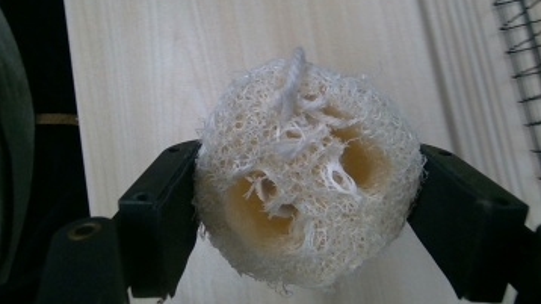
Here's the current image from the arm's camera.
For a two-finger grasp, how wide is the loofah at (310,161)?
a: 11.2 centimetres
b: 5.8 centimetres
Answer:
b
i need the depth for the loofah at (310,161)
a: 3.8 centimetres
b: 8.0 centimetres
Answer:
b
